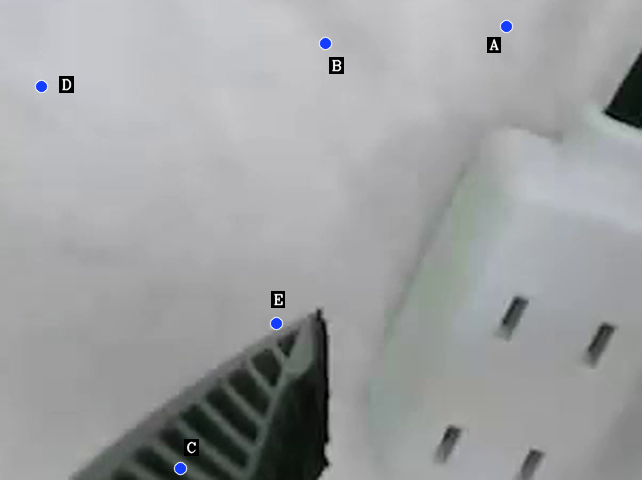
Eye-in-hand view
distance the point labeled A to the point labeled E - 6cm
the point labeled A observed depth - 13cm
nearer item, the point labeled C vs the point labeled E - the point labeled C
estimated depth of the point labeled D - 14cm
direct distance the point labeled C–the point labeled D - 7cm
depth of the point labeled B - 13cm
